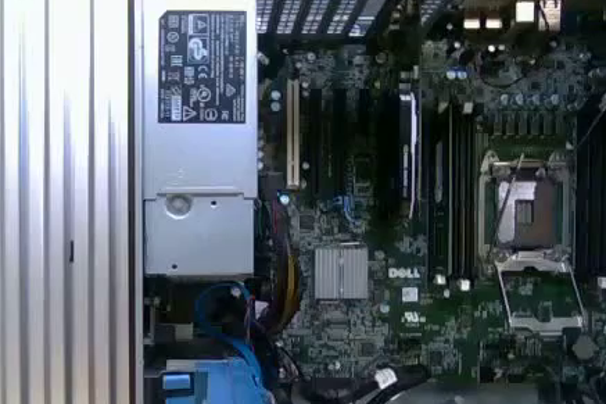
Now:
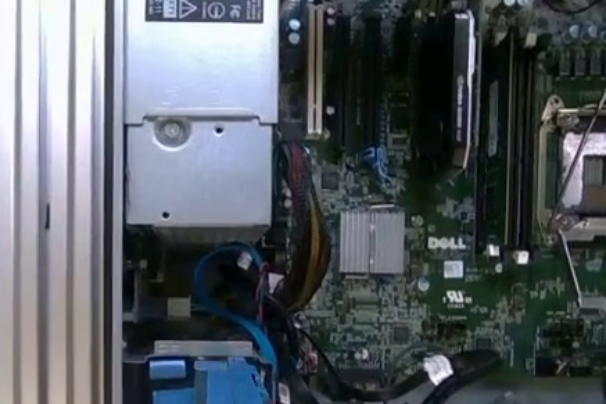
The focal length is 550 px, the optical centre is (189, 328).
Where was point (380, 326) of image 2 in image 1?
[350, 342]
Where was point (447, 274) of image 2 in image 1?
[404, 298]
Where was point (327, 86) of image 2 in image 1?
[303, 145]
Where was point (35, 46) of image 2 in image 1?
[60, 110]
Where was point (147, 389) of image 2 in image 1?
[160, 398]
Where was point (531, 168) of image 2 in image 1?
[472, 211]
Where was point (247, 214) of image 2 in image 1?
[235, 266]
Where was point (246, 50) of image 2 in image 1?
[233, 143]
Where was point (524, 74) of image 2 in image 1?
[465, 133]
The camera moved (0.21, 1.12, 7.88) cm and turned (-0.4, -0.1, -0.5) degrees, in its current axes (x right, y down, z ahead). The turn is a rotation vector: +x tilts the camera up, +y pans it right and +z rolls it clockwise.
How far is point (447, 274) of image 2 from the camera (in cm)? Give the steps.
Same point in image 1: (404, 298)
Lens distortion: small
With the camera's turn undone = (404, 298) rotated by (0.4, 0.1, 0.5) degrees = (405, 296)
Shift in x = 405 - 447 = -42 px
Pixels from centre = 405 - 189 = 216 px
Depth = (focal length * move right - pixels from centre * move ahead) / shift = (550 * 0.21 - 216 * 7.88) / (-42) = (115.5 - 1702.08) / (-42) = -1586.58 / (-42) = 37.8 cm
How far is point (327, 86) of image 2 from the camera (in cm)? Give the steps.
Same point in image 1: (303, 145)
Lens distortion: small
With the camera's turn undone = (303, 145) rotated by (0.4, 0.1, 0.5) degrees = (306, 142)
Shift in y = 142 - 86 = 56 px
Pixels from centre = 142 - 328 = -186 px
Depth = (focal length * move down - pixels from centre * move ahead) / shift = (550 * 1.12 - (-186) * 7.88) / 56 = (616 - (-1465.68)) / 56 = 2081.68 / 56 = 37.2 cm
